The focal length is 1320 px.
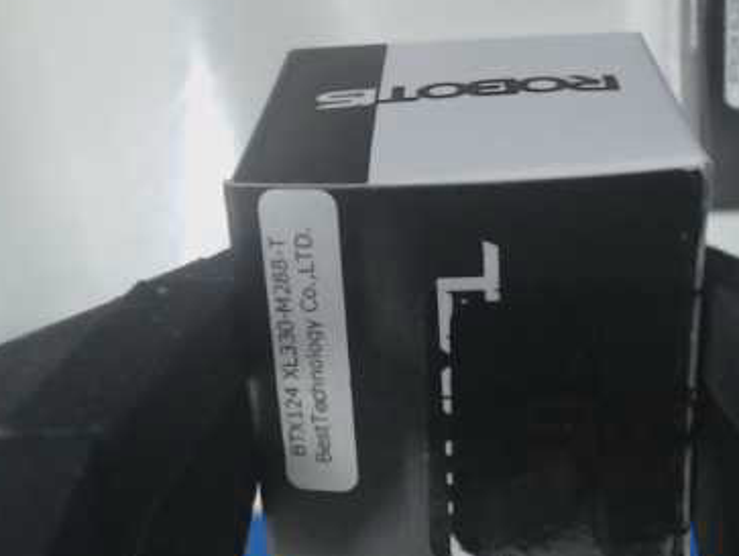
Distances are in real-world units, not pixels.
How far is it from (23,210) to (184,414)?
21.4cm

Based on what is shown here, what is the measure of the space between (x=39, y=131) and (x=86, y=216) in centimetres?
2.3

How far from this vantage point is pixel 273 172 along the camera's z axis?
0.425ft

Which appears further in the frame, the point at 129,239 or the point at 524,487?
the point at 129,239

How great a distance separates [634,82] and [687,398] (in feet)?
0.117

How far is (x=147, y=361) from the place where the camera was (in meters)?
0.109

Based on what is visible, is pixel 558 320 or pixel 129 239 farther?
pixel 129 239

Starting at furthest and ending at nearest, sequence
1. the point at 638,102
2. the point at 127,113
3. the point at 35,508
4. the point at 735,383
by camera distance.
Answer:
the point at 127,113
the point at 638,102
the point at 735,383
the point at 35,508

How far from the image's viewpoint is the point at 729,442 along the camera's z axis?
0.127 metres

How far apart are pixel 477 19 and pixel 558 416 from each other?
165mm

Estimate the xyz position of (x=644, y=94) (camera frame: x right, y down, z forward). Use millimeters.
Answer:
(29, -19, 139)

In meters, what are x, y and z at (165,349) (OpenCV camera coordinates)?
(-0.017, 0.006, 0.113)

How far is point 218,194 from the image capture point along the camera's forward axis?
1.015 feet

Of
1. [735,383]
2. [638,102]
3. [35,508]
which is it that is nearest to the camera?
[35,508]

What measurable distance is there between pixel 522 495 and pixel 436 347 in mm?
20

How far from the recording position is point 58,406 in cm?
9.9

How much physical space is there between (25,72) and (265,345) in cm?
18.7

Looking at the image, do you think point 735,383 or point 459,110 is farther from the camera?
point 459,110

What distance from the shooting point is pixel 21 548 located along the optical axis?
83mm

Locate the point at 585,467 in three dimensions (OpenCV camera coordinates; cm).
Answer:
(2.2, 2.0, 13.7)

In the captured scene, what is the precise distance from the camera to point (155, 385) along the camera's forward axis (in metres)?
0.107

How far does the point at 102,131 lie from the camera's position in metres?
0.306

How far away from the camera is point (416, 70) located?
15.3cm
